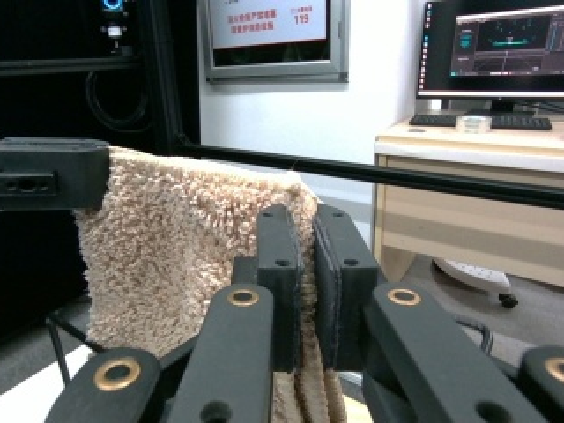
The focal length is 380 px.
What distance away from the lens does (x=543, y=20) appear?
128.4 centimetres

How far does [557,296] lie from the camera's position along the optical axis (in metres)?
1.628

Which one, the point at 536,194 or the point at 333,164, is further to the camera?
the point at 333,164

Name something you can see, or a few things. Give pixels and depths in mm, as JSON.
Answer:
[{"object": "monitor", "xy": [520, 46], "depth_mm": 1339}]

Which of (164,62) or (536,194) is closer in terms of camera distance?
(536,194)

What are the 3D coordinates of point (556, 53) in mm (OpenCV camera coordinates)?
(902, -521, 1294)

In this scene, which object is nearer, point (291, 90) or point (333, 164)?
point (333, 164)

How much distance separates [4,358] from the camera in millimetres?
1394

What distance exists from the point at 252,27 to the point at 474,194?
3.192ft

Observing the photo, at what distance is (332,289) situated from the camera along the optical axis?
0.081m

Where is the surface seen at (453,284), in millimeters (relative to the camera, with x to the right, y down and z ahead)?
(762, 326, 1733)

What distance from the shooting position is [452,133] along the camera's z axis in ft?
4.159

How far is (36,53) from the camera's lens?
3.650ft

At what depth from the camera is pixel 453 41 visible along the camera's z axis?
1444 mm

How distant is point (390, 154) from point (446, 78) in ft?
1.611

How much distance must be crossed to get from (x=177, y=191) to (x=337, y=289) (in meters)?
0.077

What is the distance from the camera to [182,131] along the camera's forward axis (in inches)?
57.42

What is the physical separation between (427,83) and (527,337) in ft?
3.348
